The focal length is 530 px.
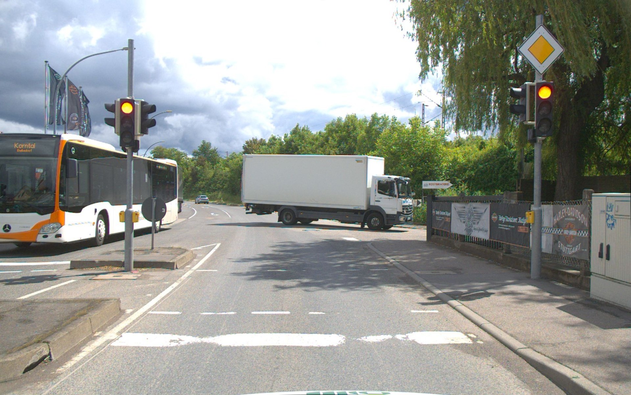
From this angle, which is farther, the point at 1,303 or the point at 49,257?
the point at 49,257

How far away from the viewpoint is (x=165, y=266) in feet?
34.2

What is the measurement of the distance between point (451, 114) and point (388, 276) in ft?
36.6

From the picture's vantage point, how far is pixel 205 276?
9713 millimetres

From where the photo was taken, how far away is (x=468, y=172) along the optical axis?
122ft

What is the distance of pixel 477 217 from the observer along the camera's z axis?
13106 mm

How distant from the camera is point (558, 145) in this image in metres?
20.2

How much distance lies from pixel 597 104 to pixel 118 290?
1739 centimetres

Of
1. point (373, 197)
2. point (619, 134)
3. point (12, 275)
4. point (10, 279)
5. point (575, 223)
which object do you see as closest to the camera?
point (575, 223)

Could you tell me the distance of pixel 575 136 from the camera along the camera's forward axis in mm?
19654

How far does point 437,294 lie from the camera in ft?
26.9

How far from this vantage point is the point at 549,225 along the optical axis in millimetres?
9315

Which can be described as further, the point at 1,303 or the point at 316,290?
the point at 316,290

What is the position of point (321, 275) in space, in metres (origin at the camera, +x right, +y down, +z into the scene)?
(0.01, 1.47, 10.07)

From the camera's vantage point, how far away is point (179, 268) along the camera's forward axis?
10.6m

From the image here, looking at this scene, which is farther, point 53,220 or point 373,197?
point 373,197

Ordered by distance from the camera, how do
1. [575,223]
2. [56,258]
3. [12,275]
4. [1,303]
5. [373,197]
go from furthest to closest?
[373,197], [56,258], [12,275], [575,223], [1,303]

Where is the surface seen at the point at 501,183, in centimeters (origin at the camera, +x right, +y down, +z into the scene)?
(1215, -69, 3574)

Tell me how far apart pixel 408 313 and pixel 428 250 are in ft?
23.1

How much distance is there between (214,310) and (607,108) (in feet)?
62.7

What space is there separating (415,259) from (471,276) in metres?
2.49

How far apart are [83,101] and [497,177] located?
28.1 meters

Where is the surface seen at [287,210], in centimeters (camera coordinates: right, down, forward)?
(-177, 80, 2801)
